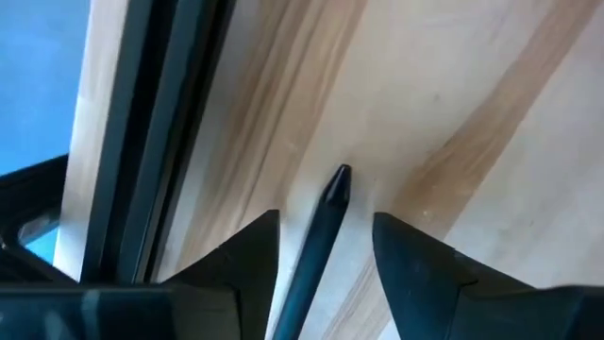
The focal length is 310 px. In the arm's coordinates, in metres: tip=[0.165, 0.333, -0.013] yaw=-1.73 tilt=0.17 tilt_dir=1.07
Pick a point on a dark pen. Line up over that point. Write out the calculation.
Dark pen: pixel (321, 227)
Where the gripper would land: (332, 226)
Gap right in the picture ≈ -0.004 m
Gap up in the picture ≈ -0.001 m
Picture right, in the arm's axes = (cos(yaw), sin(yaw)) = (cos(-1.73), sin(-1.73)) = (-0.159, -0.987)
Picture up, in the arm's axes = (-sin(yaw), cos(yaw)) = (0.987, -0.159)
Move = gap right × picture right + gap up × picture up = -0.004 × (-0.159, -0.987) + (-0.001) × (0.987, -0.159) = (0.000, 0.004) m
Goal = tip + move = (0.165, 0.333) + (0.000, 0.004) = (0.165, 0.337) m
Distance to move = √(0.000² + 0.004²) = 0.004 m
Lined up to begin with (within 0.02 m)? 0.004 < 0.02, so yes
